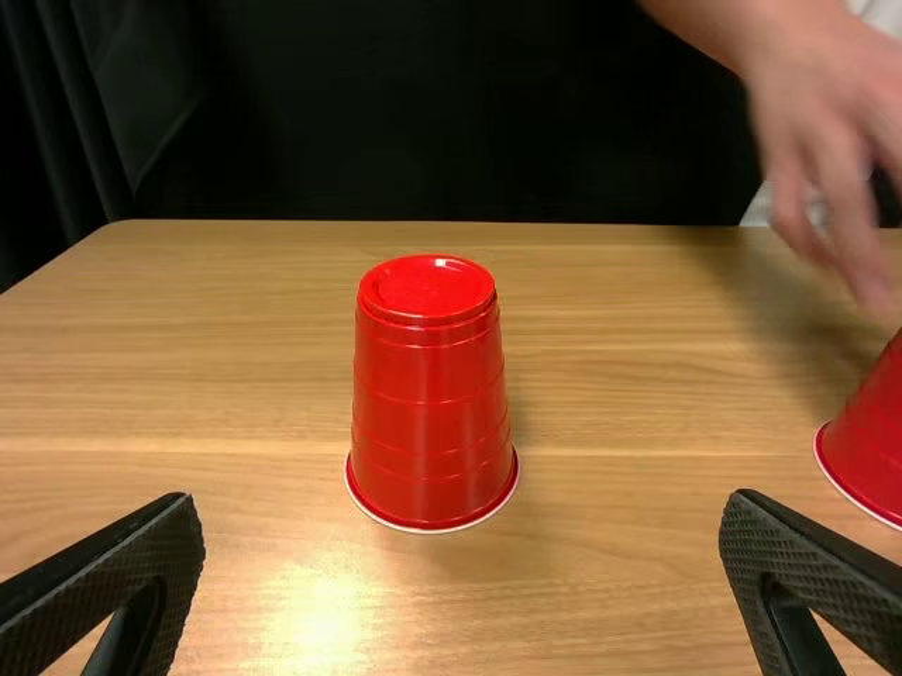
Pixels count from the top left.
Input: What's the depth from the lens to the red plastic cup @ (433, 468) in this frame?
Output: 26.5 centimetres
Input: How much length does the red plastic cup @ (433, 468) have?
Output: 13.7 centimetres
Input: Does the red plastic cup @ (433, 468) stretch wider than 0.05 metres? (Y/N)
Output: Y
